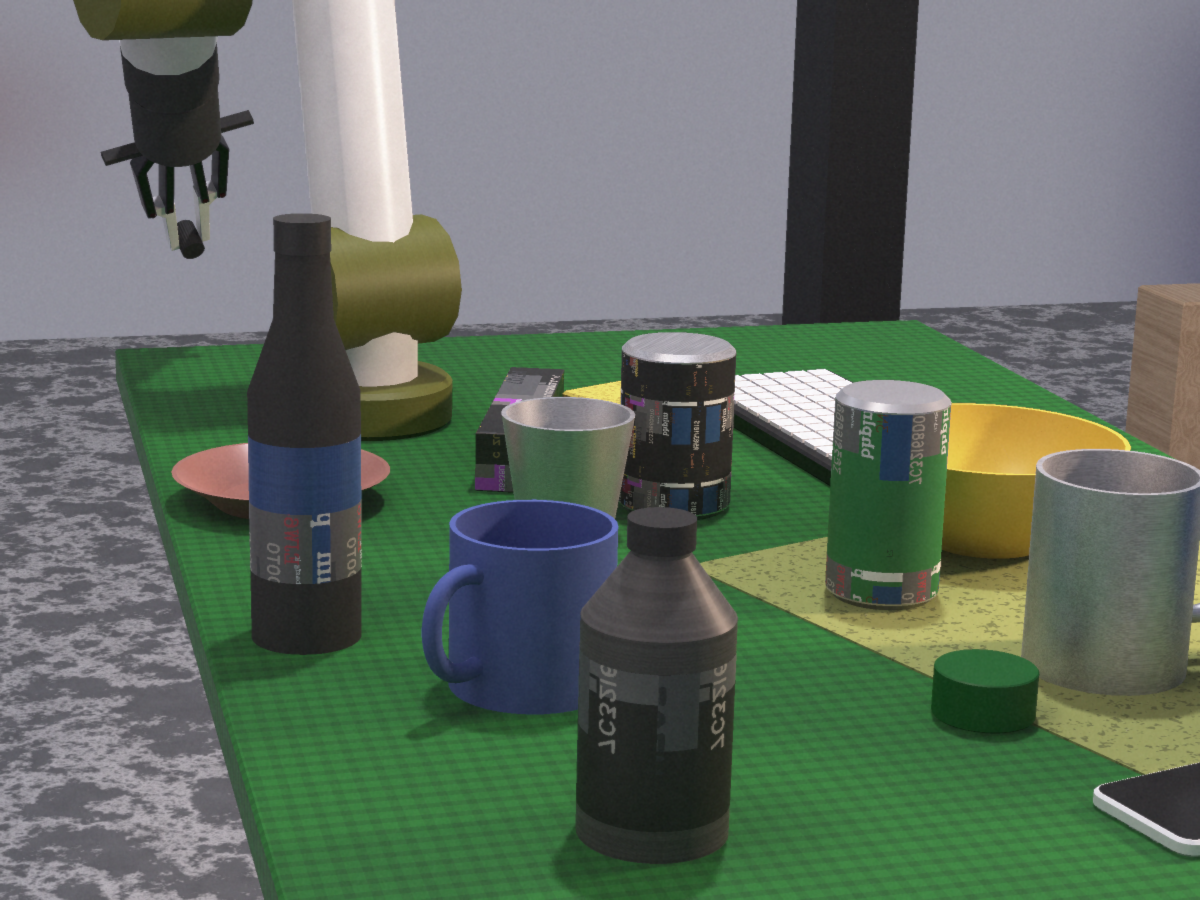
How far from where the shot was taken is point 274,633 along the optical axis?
3.981ft

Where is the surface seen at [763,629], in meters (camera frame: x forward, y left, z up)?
(1.269, -0.092, -0.101)

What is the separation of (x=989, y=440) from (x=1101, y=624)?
0.336m

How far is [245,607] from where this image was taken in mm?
1283

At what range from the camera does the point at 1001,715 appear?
3.691 feet

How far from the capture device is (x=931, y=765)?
1.091 meters

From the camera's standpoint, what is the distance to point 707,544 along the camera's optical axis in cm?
141.6

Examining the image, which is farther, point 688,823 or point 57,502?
point 57,502

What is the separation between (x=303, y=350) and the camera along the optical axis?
117.8 cm

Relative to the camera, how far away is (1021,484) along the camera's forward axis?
133.7 cm

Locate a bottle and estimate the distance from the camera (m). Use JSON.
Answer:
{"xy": [304, 458], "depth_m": 1.184}

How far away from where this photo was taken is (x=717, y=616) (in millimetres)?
968

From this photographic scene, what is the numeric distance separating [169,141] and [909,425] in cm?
73.1

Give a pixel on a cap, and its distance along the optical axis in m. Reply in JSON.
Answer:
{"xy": [189, 240], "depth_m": 1.886}

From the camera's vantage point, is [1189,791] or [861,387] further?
[861,387]

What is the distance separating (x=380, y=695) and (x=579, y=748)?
0.642 ft

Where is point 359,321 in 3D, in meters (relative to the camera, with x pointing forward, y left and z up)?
(1.609, 0.171, 0.091)

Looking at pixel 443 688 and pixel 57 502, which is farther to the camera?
pixel 57 502

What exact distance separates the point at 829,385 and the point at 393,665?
0.644 meters
